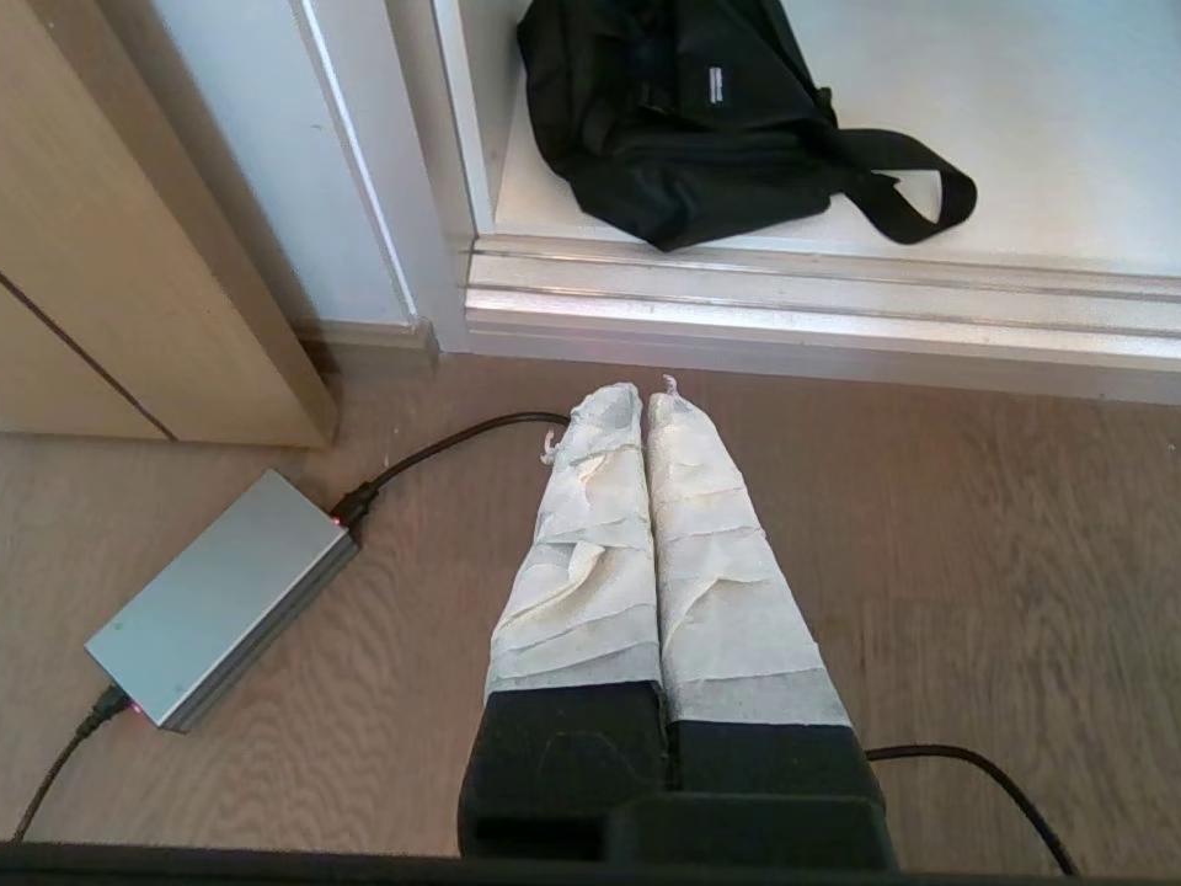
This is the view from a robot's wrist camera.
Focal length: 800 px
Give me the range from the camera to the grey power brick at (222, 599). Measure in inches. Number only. 27.0
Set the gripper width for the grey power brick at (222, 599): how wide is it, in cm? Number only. 11.2
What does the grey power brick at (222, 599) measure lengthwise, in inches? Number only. 8.6
